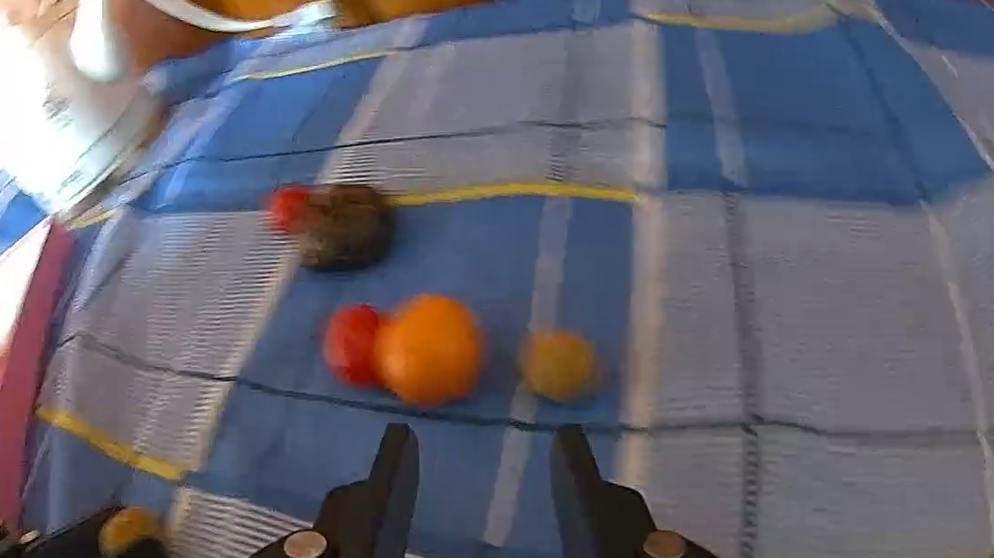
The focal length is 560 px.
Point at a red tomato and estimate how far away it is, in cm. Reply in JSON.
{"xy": [351, 331], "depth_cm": 20.4}
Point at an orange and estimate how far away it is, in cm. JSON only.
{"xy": [426, 348], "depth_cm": 18.4}
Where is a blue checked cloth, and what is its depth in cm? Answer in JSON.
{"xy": [878, 254], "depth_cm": 18.1}
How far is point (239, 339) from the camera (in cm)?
24.3
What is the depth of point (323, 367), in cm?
22.1
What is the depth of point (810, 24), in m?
0.270
